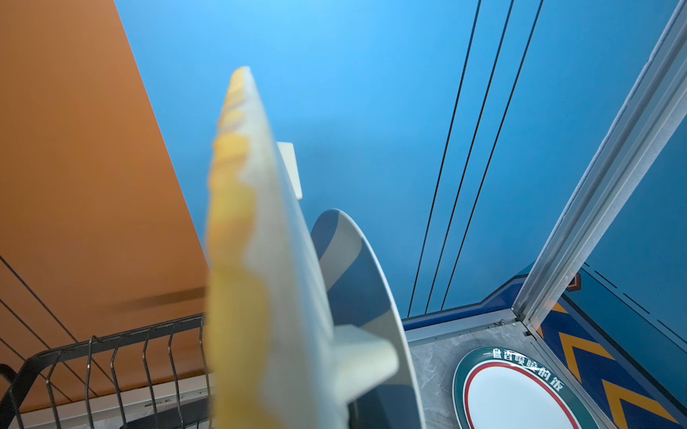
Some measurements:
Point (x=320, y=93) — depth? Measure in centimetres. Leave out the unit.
26.8
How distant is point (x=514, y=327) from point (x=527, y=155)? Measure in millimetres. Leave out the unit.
346
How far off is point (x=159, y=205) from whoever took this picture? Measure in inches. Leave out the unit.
11.6
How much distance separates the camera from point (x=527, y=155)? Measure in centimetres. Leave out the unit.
37.9
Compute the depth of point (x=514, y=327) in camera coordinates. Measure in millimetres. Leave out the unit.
548
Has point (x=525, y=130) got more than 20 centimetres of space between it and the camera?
yes
